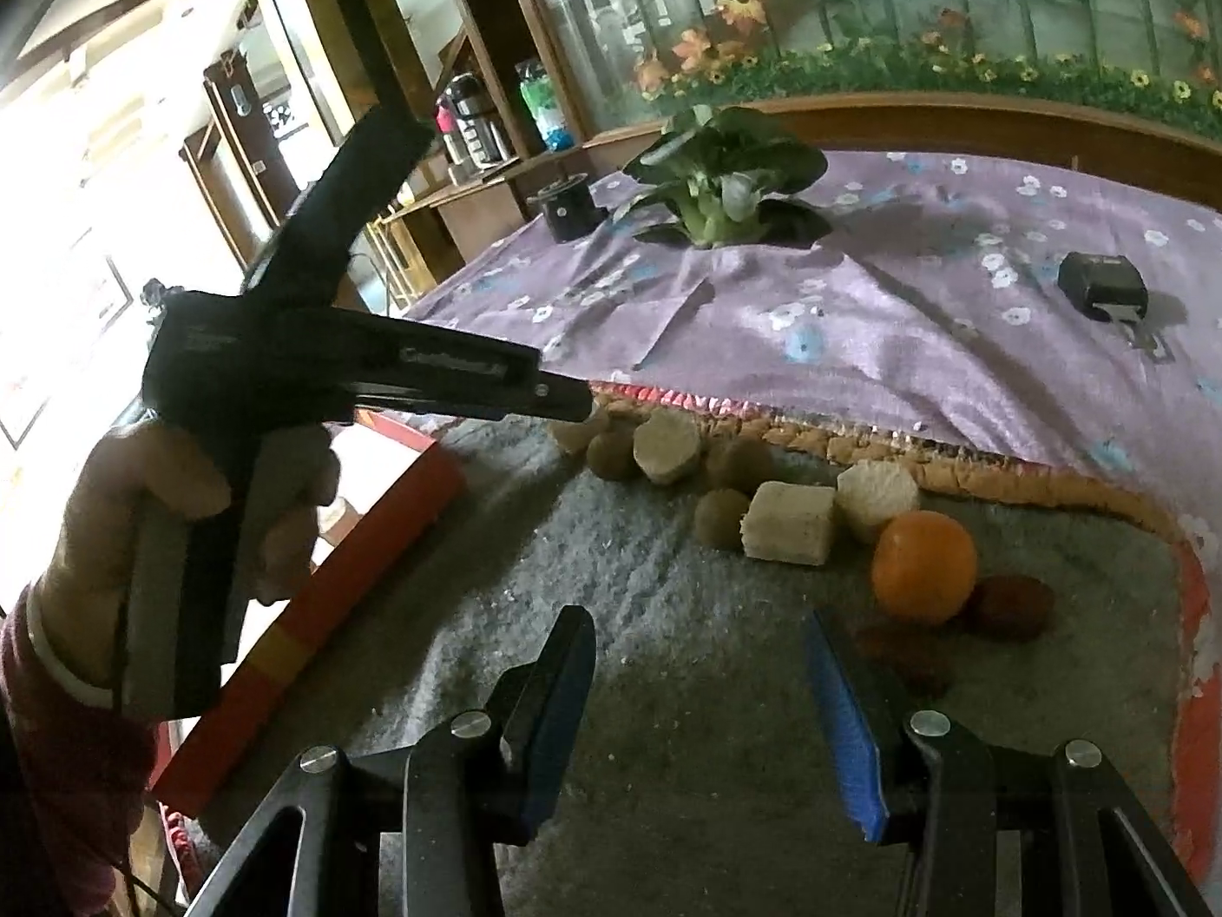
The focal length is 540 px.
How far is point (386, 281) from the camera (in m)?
2.008
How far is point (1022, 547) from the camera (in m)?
0.158
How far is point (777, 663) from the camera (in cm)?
16.3
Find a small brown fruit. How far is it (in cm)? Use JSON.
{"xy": [721, 510], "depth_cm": 18.7}
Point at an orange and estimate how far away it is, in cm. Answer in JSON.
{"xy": [924, 557], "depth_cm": 14.1}
